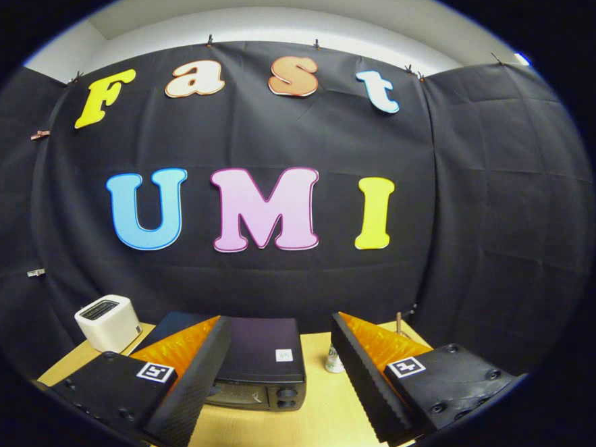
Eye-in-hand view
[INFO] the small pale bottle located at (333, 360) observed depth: 441 millimeters
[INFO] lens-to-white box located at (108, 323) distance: 379 millimeters
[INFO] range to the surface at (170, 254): 723 millimeters
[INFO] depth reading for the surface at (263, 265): 800 millimeters
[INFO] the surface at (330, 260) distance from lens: 849 millimeters
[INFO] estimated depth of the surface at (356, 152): 832 millimeters
